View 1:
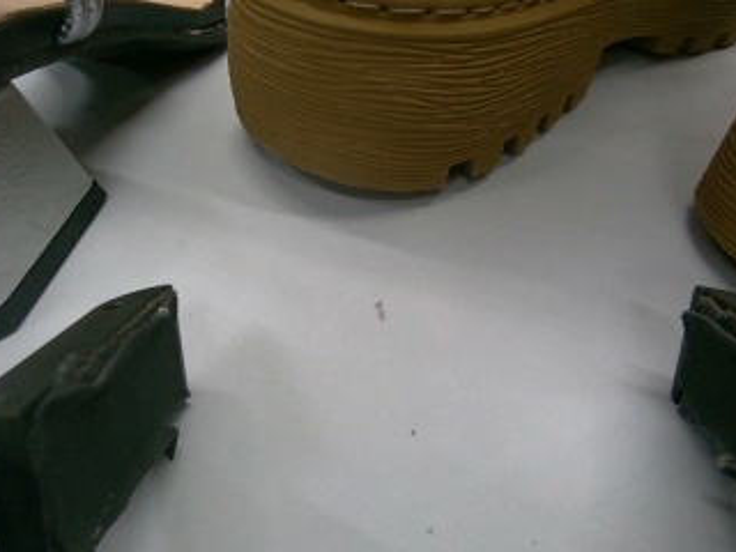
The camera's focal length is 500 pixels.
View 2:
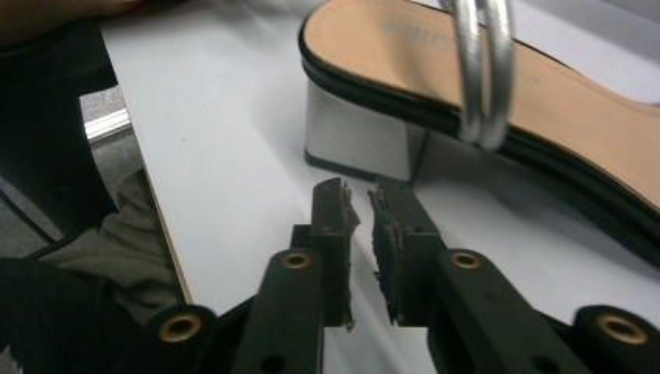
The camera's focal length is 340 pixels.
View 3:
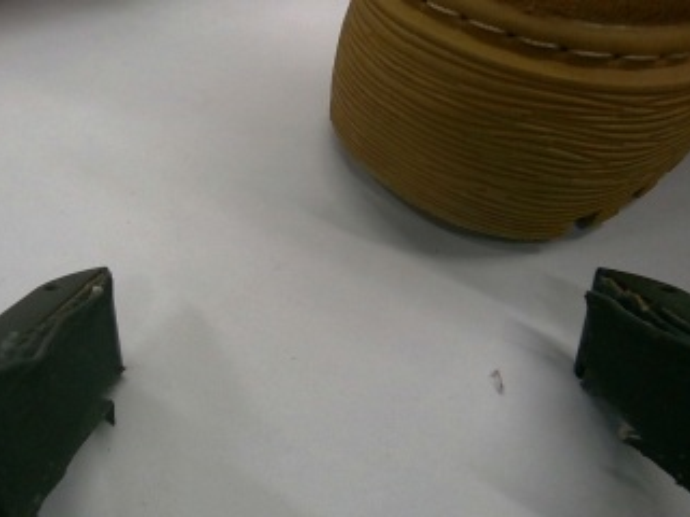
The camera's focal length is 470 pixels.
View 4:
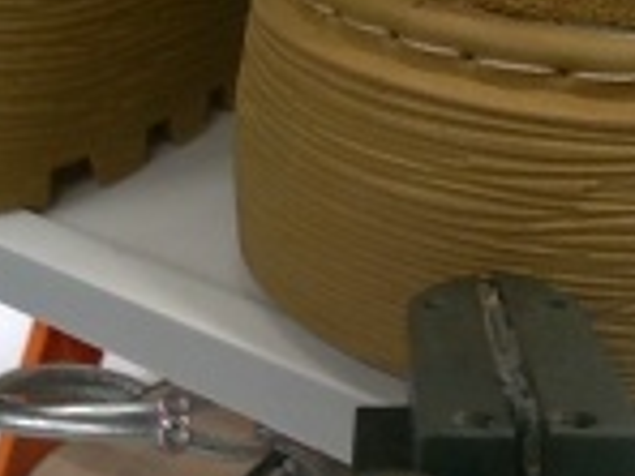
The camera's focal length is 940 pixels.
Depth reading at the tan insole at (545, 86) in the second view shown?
116 millimeters
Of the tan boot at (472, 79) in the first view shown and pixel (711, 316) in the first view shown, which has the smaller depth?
pixel (711, 316) in the first view shown
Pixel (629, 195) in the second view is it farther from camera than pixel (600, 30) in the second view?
no
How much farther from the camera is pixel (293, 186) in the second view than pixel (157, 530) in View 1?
61 millimeters
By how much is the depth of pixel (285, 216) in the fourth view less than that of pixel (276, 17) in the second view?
93 millimeters
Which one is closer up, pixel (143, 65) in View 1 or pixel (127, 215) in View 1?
pixel (127, 215) in View 1
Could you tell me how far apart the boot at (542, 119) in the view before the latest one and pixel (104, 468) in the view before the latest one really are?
103 millimeters
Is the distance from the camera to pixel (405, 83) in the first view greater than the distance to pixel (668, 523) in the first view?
yes
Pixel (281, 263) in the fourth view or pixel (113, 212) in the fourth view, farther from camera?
pixel (113, 212) in the fourth view
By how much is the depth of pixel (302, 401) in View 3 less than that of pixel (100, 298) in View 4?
48 millimeters
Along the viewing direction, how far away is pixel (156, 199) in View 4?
161 millimeters
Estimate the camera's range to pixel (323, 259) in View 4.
124 millimeters
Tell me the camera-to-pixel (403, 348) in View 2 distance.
104 millimeters
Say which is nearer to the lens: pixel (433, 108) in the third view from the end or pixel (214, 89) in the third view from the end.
pixel (433, 108) in the third view from the end
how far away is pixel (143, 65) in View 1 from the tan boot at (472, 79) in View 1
137 millimeters
